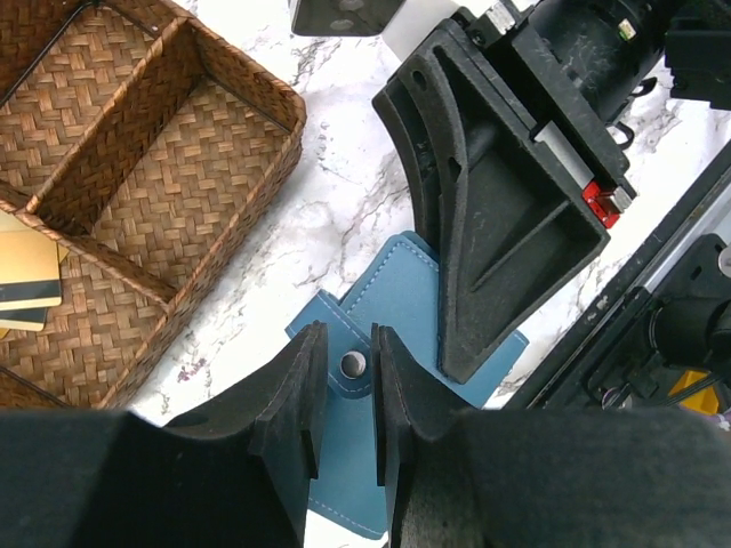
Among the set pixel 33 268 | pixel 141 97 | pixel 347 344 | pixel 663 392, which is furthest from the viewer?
pixel 663 392

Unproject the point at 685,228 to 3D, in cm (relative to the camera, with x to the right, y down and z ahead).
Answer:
(30.5, -4.9, 42.6)

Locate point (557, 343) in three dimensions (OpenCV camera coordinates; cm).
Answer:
(16.7, 5.6, 39.5)

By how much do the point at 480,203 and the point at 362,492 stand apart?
119mm

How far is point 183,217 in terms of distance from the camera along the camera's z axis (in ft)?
1.10

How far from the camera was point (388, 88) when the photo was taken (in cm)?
18.3

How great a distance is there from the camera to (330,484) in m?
0.17

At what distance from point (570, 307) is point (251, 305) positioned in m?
0.28

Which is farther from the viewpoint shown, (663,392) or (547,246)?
(663,392)

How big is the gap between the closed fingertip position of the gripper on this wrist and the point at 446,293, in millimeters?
42

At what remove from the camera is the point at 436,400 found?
0.279 ft

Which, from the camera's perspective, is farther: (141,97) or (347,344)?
(141,97)

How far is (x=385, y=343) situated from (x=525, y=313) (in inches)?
2.92

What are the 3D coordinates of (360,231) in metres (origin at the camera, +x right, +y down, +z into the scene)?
(-0.007, -0.039, 0.362)

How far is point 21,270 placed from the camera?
1.015 ft

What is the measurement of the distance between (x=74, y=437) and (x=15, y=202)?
1.002 feet

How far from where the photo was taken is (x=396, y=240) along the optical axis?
0.17m

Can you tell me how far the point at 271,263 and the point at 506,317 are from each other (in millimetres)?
218

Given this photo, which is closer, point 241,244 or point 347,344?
point 347,344

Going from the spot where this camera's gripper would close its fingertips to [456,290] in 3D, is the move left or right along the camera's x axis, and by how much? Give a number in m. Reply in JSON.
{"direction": "right", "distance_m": 0.039}

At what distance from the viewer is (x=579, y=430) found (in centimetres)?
3.3

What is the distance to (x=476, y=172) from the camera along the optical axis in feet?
0.55

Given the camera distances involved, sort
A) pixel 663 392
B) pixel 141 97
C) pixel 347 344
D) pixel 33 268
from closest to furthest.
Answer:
1. pixel 347 344
2. pixel 141 97
3. pixel 33 268
4. pixel 663 392

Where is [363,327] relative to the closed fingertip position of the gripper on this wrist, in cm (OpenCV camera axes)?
(0.5, -0.1, 1.8)

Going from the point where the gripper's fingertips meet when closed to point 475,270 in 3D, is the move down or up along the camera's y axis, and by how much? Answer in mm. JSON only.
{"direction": "up", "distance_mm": 22}

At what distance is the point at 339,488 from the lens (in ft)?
0.55

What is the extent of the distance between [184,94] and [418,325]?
271 millimetres
